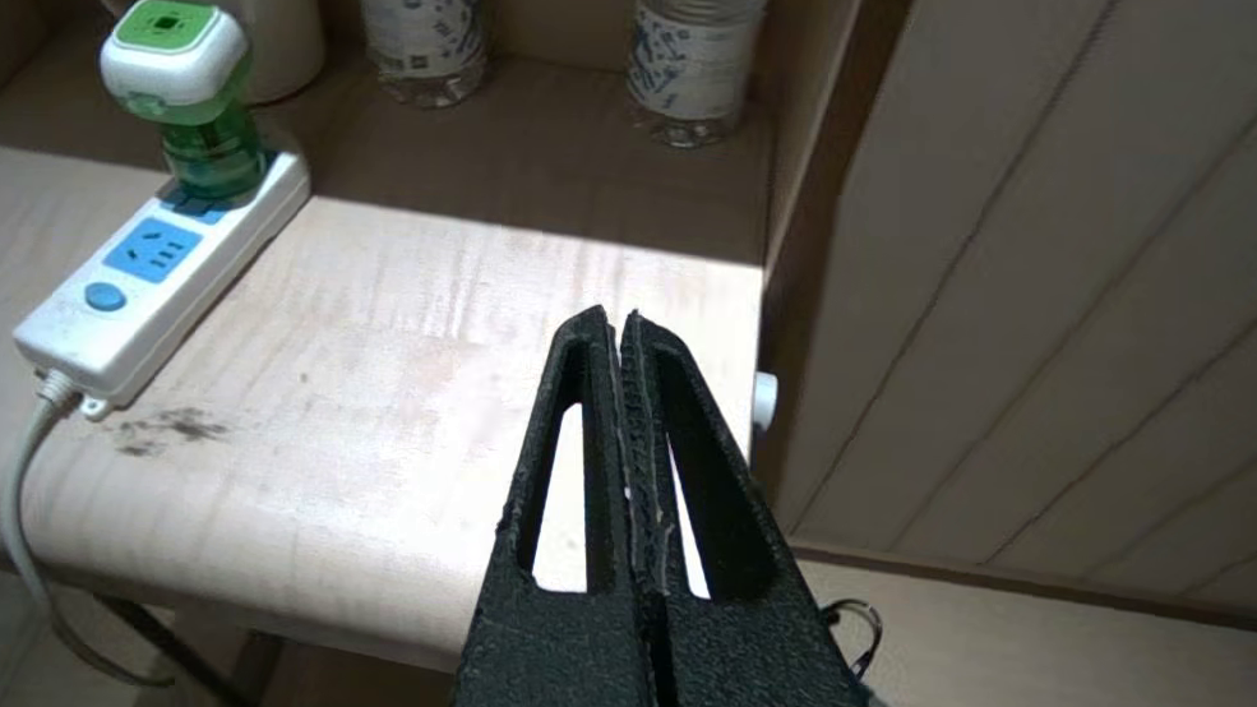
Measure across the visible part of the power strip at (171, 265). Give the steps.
Physical size ≈ 15.9 cm
Endpoints: (63, 374), (285, 152)
Size in pixels = √((285 - 63)² + (374 - 152)²) = 314 px
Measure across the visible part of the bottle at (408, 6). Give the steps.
Physical size ≈ 6.4 cm
Endpoints: (363, 10), (481, 2)
Size in pixels = √((481 - 363)² + (10 - 2)²) = 118 px
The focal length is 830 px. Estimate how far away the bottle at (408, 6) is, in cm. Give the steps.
Distance from the camera = focal length · physical size / size in pixels = 830 · 6.4 / 118 = 45.0 cm
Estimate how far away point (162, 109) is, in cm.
35.5
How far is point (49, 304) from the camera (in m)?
0.370
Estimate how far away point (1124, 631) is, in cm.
106.7
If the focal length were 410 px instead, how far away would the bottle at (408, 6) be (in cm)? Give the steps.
Distance from the camera = focal length · physical size / size in pixels = 410 · 6.4 / 118 = 22.2 cm
